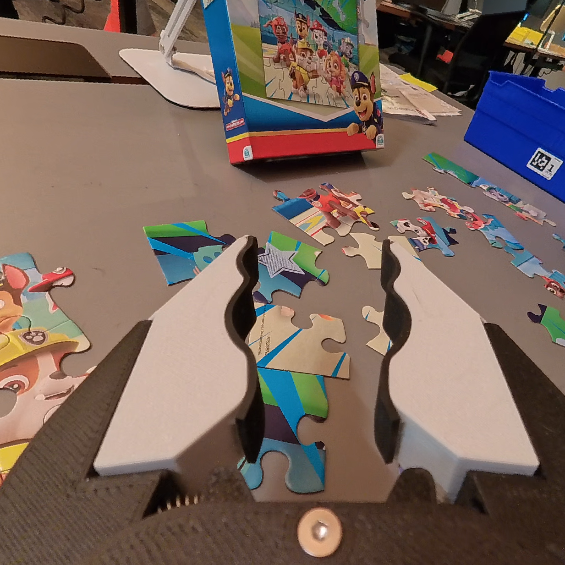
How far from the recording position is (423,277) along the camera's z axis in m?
0.106

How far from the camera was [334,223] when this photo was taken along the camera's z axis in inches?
12.59

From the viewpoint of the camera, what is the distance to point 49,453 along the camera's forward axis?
6.9cm

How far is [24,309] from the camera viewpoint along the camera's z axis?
204 millimetres

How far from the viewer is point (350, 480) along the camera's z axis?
169 mm

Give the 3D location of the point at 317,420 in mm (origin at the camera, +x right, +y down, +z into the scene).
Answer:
(21, 70, 187)

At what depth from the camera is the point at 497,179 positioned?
0.487 m

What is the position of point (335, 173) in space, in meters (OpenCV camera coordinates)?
(0.062, -0.117, 0.390)

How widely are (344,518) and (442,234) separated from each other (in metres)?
0.343

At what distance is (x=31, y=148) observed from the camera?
0.305 metres

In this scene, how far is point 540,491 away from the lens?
0.054m

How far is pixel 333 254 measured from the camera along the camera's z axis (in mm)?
291

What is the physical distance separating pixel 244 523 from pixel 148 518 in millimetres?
14

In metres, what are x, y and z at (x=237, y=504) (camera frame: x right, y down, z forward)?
(-0.006, 0.032, 0.055)

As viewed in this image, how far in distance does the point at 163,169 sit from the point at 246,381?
284 mm
